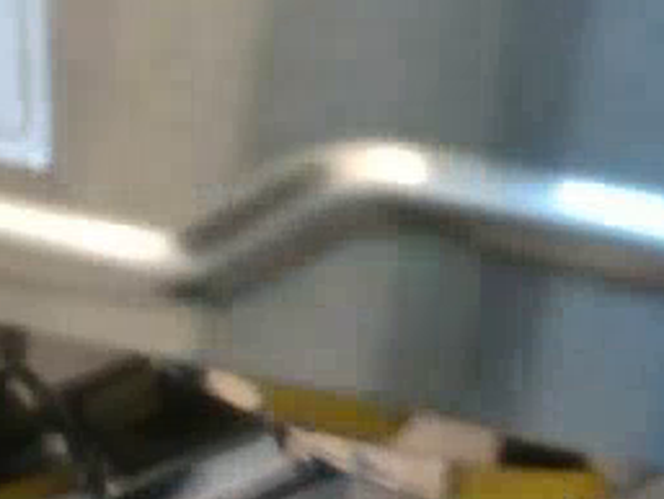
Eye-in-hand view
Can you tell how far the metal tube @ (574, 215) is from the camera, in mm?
78 mm
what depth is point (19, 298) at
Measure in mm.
89 mm
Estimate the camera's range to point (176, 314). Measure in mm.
87 mm
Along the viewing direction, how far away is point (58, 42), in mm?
80 mm
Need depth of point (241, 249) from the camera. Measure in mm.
84 mm
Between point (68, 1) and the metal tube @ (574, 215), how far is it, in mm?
27 mm
